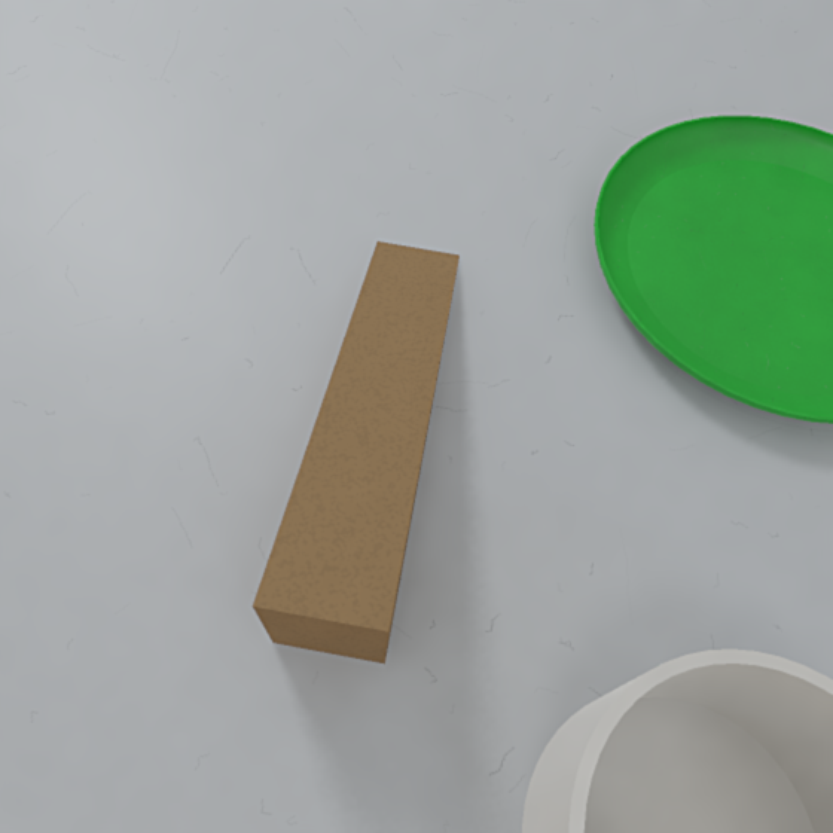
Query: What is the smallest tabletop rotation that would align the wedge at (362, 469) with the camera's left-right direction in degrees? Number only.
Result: 80
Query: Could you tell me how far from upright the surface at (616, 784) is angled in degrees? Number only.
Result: 90
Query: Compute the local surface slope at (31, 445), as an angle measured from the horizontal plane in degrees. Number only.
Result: 0
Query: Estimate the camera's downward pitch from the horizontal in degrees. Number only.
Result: 61
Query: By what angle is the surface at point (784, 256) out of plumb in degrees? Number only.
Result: 90
